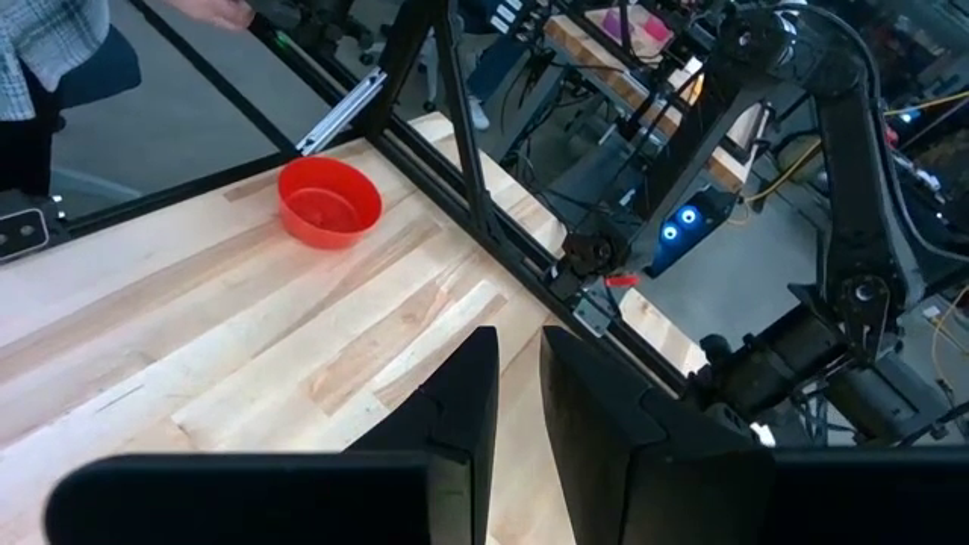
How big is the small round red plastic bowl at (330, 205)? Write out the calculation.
Physical size ≈ 11.4 cm
Edge pixels: (280, 203), (380, 203)
Size in pixels = 380 - 280 = 100 px
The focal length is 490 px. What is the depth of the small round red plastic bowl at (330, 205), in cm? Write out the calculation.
Depth = focal length × physical size / size in pixels = 490 × 11.4 / 100 = 55.9 cm
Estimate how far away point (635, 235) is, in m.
0.588
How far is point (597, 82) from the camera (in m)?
1.528
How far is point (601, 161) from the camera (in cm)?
254.4
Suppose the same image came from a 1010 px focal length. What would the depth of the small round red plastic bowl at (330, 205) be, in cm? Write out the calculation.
Depth = focal length × physical size / size in pixels = 1010 × 11.4 / 100 = 115.1 cm
